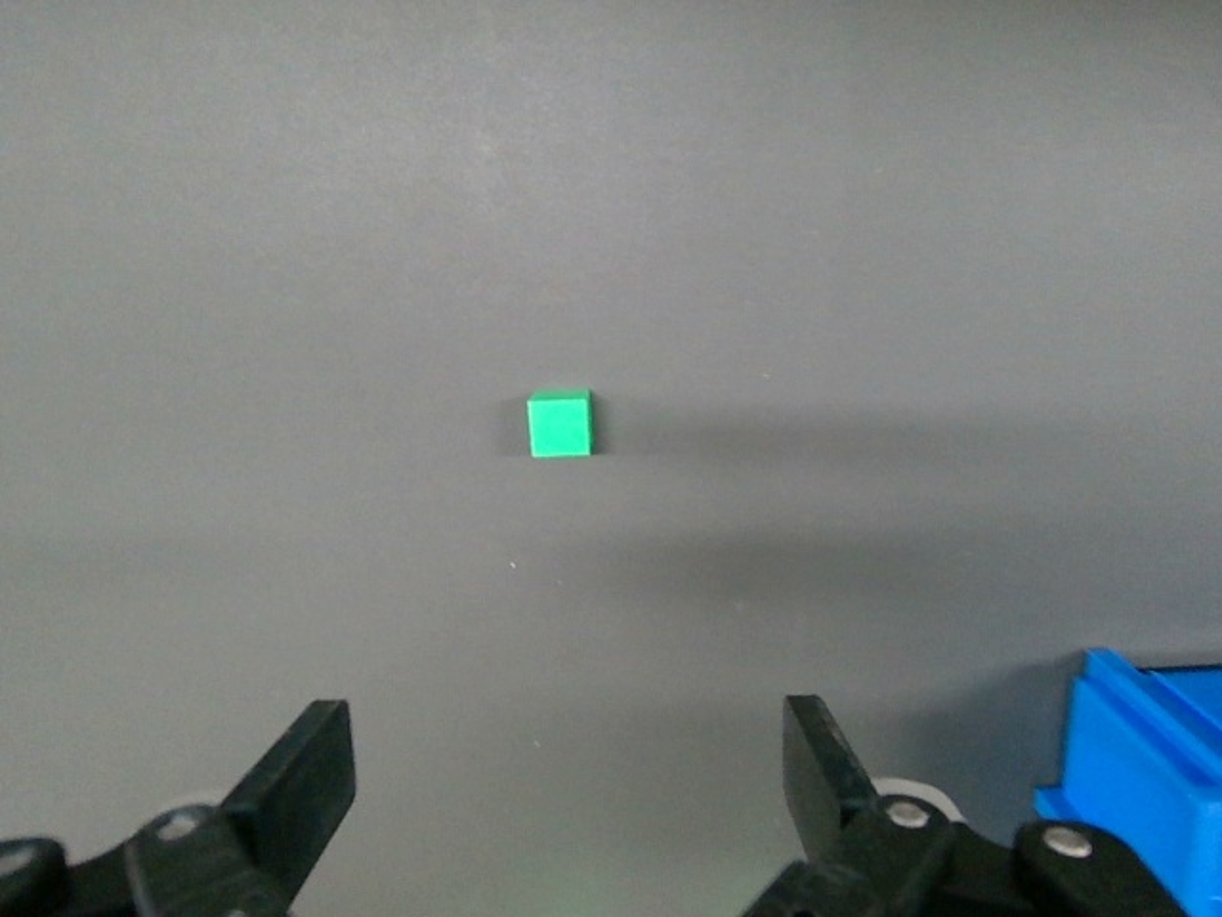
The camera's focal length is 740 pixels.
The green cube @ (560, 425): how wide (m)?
about 0.040 m
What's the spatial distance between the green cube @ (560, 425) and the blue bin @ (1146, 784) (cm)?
about 41.5 cm
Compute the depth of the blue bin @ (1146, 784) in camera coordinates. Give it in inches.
about 17.4 in
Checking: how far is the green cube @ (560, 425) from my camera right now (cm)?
about 45.6 cm
